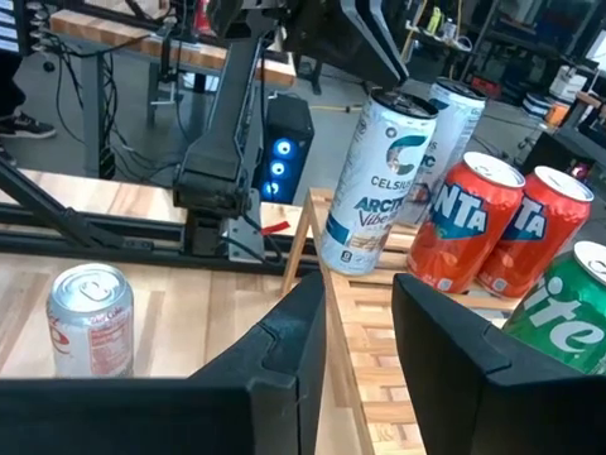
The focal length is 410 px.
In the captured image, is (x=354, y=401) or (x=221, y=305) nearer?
(x=354, y=401)

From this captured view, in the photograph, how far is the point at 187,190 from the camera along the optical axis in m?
0.498

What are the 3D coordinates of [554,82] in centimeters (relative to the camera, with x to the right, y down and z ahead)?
(312.8, -179.6, 485.2)

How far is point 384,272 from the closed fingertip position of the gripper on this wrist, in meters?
0.282

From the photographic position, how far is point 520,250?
36.1 cm

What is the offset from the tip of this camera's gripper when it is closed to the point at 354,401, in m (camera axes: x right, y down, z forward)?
(0.018, 0.102, 0.172)

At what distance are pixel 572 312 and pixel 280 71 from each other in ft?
4.140

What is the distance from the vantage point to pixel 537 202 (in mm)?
341

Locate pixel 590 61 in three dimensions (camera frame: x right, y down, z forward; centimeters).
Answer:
(252.6, -146.1, 340.7)

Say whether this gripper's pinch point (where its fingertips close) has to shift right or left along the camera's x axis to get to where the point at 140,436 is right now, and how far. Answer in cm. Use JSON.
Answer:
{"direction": "left", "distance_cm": 3.2}

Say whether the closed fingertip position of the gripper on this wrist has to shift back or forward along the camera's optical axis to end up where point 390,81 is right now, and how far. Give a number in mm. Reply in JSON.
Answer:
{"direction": "forward", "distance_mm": 167}

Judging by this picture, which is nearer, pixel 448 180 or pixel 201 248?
pixel 448 180

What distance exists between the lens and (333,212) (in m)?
0.346

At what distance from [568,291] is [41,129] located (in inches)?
100.56

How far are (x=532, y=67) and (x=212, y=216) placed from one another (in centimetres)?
571.5

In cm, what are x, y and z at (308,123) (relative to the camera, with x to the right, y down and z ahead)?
(3.1, -51.0, 200.9)

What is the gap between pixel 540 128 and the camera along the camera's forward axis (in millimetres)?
4676

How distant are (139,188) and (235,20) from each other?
0.503m

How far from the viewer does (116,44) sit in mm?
1339

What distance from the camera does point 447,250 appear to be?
34.7cm

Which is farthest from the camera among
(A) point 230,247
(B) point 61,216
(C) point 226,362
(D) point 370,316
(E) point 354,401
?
(A) point 230,247

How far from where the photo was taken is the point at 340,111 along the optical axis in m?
3.669

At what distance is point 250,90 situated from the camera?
0.517 metres

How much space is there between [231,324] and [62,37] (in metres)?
1.262

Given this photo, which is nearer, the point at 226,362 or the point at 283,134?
the point at 226,362

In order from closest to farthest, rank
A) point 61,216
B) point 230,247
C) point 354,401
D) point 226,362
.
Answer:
point 226,362, point 354,401, point 61,216, point 230,247

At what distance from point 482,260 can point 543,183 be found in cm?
8.4
